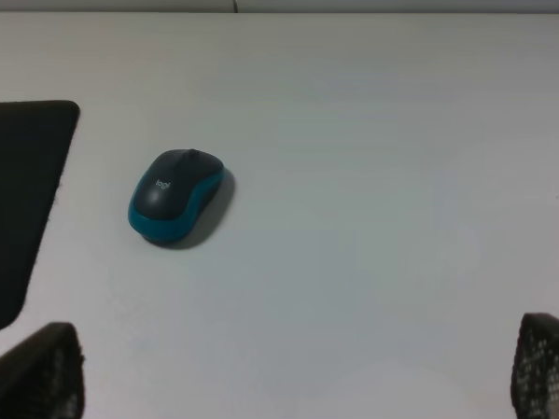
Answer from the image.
Depth of the spot at pixel (x=146, y=382) from the viewer, in cm?
38.5 cm.
Locate a mouse with one point. It may not be in the frame, in which case answer "can't see it".
(x=176, y=197)
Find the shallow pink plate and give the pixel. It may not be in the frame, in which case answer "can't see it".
can't see it
Quick one: depth of the spot at pixel (x=546, y=339), in cm?
10.3 cm.
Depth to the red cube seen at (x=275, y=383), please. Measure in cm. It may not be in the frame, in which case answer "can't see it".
can't see it
